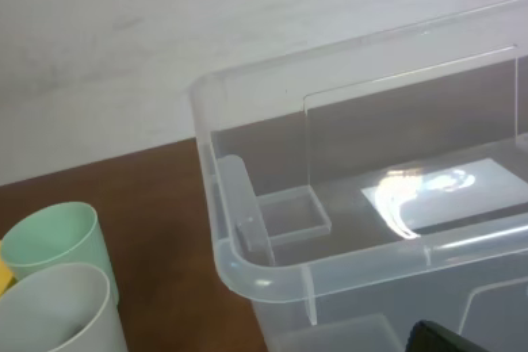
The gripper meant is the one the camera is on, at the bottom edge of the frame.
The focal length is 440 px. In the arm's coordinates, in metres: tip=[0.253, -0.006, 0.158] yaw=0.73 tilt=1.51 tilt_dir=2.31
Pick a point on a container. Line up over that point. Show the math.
Container: at (417, 148)
Spot straight below the gripper: below the picture
Error right in the picture ≈ 0.183 m
Error up in the picture ≈ 0.322 m
Picture right, in the arm's axes = (cos(yaw), sin(yaw)) = (cos(0.73), sin(0.73)) = (0.745, 0.667)
Picture up, in the arm's axes = (-sin(yaw), cos(yaw)) = (-0.667, 0.745)
Move = error right × picture right + error up × picture up = 0.183 × (0.745, 0.667) + 0.322 × (-0.667, 0.745) = (-0.078, 0.362) m
New position = tip + move = (0.253, -0.006) + (-0.078, 0.362) = (0.175, 0.356) m
Length of the move = √((-0.078)² + 0.362²) = 0.370 m
Already lined up (within 0.02 m)? 0.370 ≥ 0.02, so no
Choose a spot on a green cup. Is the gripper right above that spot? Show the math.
Green cup: at (56, 237)
Spot straight below the gripper: below the picture
Error right in the picture ≈ -0.145 m
Error up in the picture ≈ 0.229 m
Picture right, in the arm's axes = (cos(yaw), sin(yaw)) = (cos(0.73), sin(0.73)) = (0.745, 0.667)
Picture up, in the arm's axes = (-sin(yaw), cos(yaw)) = (-0.667, 0.745)
Move = error right × picture right + error up × picture up = -0.145 × (0.745, 0.667) + 0.229 × (-0.667, 0.745) = (-0.261, 0.074) m
New position = tip + move = (0.253, -0.006) + (-0.261, 0.074) = (-0.008, 0.068) m
Length of the move = √((-0.261)² + 0.074²) = 0.271 m
Lined up (within 0.02 m)? 0.271 ≥ 0.02, so no
